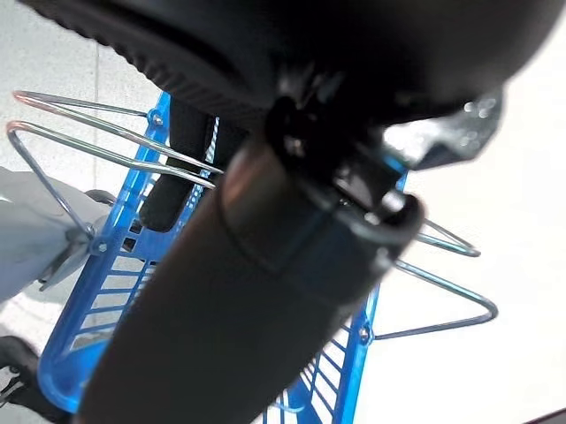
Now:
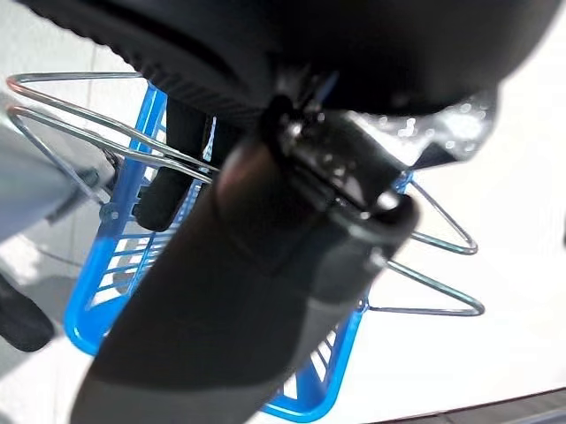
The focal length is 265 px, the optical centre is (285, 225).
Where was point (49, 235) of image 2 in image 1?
hidden
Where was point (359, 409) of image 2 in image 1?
out of view
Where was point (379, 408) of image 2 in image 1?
out of view
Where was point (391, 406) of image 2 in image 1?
out of view
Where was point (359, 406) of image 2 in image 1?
out of view
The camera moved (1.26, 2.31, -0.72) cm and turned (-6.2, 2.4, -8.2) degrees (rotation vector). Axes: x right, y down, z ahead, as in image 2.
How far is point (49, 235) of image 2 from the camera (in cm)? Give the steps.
Match in image 1: hidden, so can't triangulate
Estimated depth ≈ 43.4 cm
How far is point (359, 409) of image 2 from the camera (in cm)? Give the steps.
Match in image 1: out of view, so can't triangulate
Estimated depth ≈ 67.1 cm
